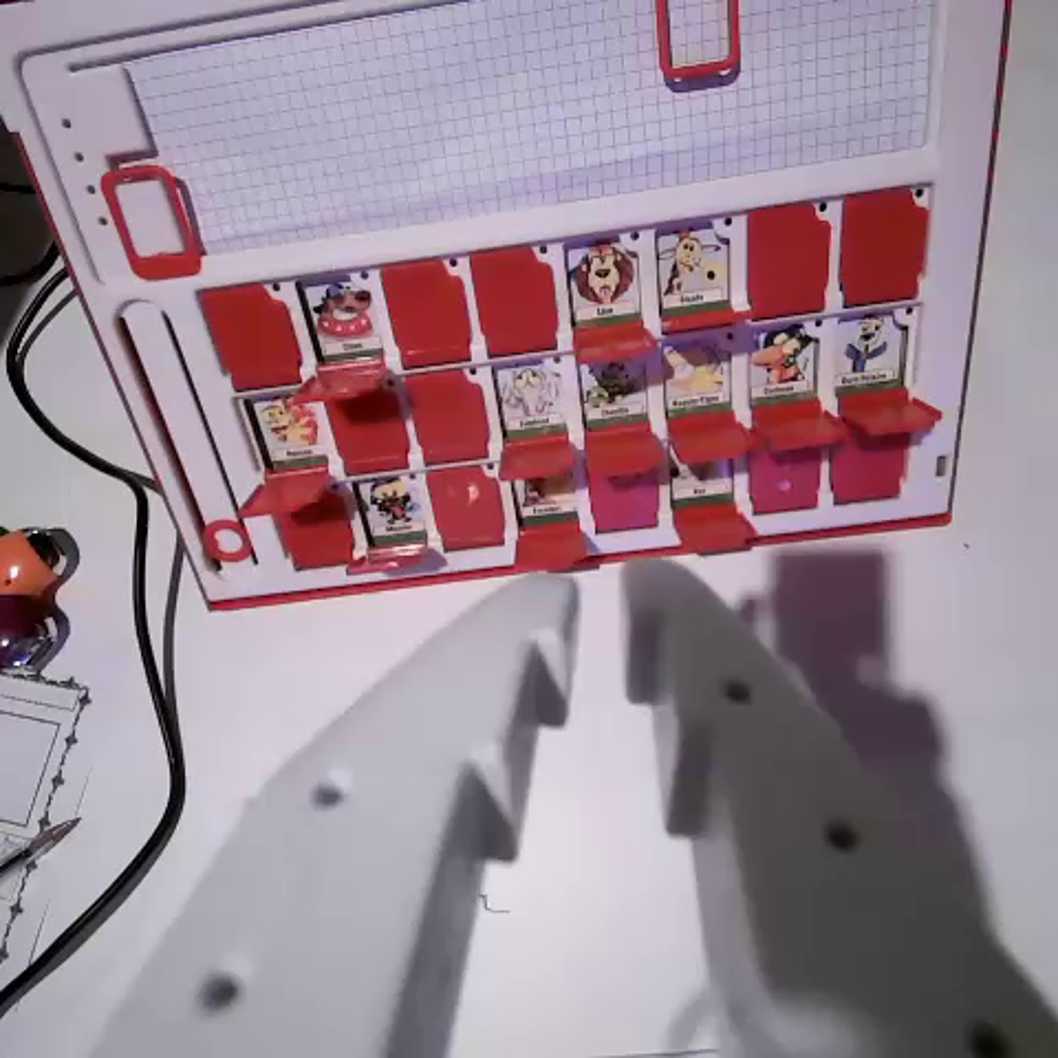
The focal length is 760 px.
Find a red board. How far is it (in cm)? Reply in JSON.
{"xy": [89, 133], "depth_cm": 24.0}
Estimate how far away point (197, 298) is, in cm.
26.2
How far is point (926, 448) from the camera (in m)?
0.289
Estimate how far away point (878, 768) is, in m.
0.286
